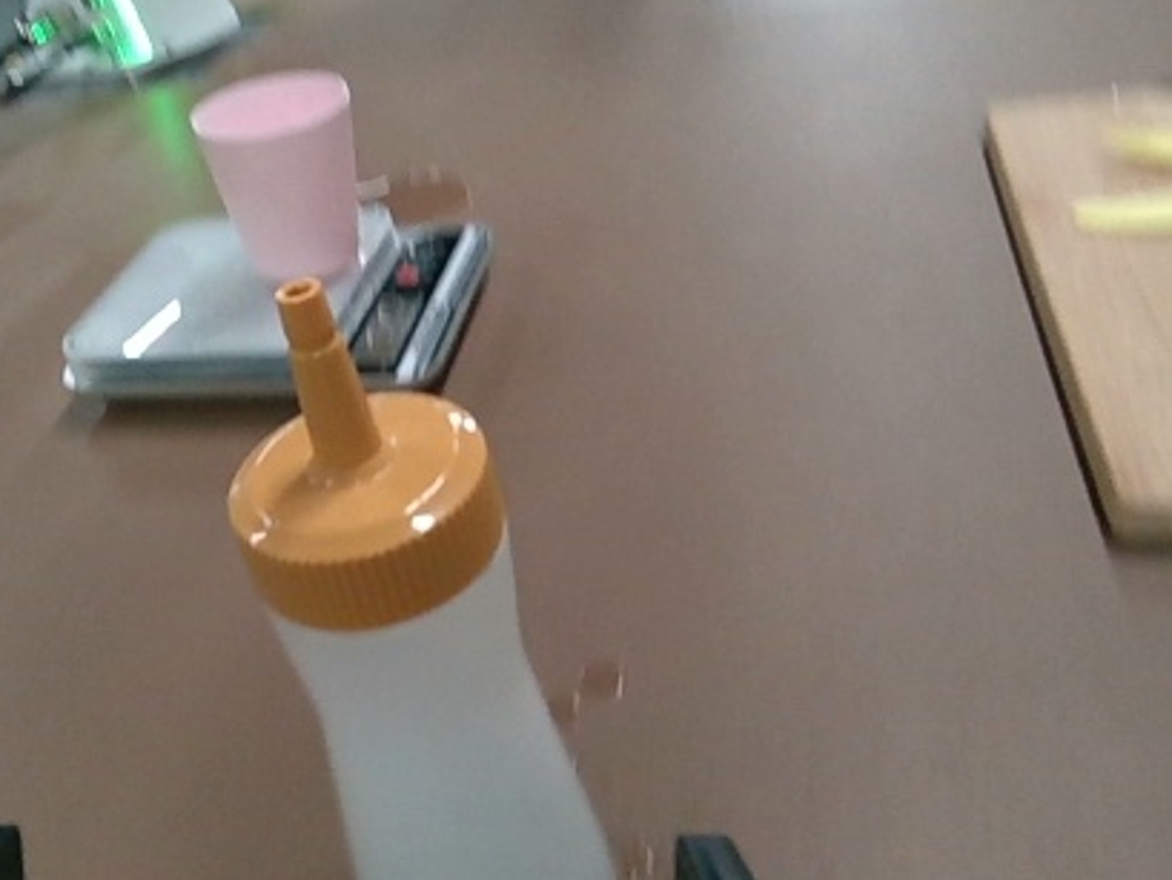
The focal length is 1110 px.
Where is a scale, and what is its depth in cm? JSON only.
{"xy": [184, 325], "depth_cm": 54.8}
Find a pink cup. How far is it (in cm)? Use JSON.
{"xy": [273, 133], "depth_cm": 49.4}
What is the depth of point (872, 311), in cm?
50.5
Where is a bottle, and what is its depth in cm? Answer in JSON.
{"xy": [371, 517], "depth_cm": 20.5}
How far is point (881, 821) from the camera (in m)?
0.308
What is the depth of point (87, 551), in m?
0.478
